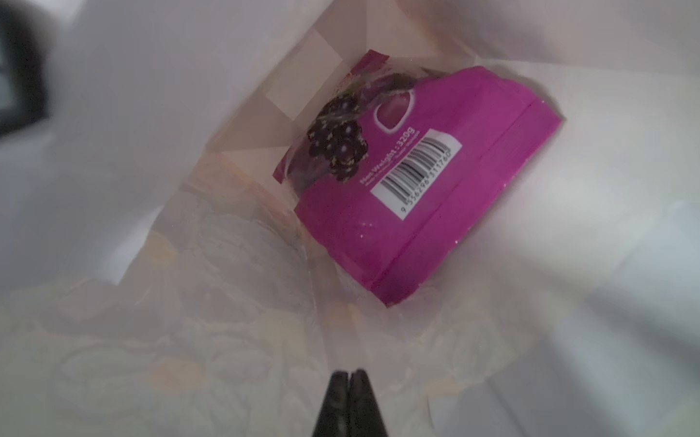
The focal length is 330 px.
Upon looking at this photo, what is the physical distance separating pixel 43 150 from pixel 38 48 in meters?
0.018

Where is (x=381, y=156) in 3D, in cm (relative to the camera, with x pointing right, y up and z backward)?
(1.8, 3.3, -18.1)

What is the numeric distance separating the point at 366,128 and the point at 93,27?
15.9cm

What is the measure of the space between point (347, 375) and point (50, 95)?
87 millimetres

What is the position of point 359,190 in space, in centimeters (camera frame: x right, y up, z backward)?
(0.5, 1.5, -18.1)

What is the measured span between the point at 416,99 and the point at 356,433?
0.157m

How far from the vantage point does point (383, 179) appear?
0.567 feet

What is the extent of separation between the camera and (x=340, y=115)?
0.723ft

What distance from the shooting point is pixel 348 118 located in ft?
0.698

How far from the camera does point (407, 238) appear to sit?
0.158m

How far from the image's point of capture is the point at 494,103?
0.145 m

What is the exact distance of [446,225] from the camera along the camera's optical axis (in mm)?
155

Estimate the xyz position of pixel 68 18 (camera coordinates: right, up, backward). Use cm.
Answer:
(-4.2, 2.8, -4.7)

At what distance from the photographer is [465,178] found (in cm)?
14.8

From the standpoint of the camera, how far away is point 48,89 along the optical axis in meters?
0.050

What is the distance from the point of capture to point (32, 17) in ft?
0.147
